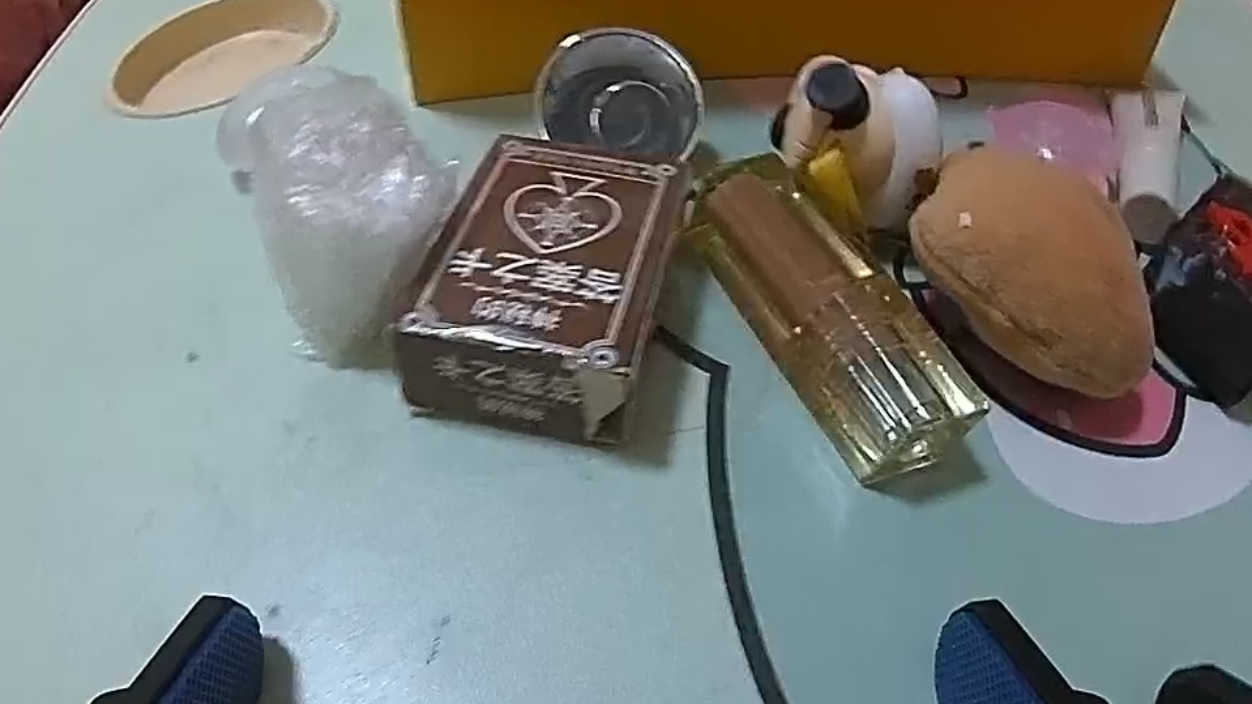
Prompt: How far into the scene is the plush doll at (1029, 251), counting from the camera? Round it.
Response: 12 cm.

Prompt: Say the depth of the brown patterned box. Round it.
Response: 13 cm.

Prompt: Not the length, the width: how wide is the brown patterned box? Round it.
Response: 4 cm.

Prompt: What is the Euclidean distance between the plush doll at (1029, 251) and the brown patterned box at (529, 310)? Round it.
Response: 9 cm.

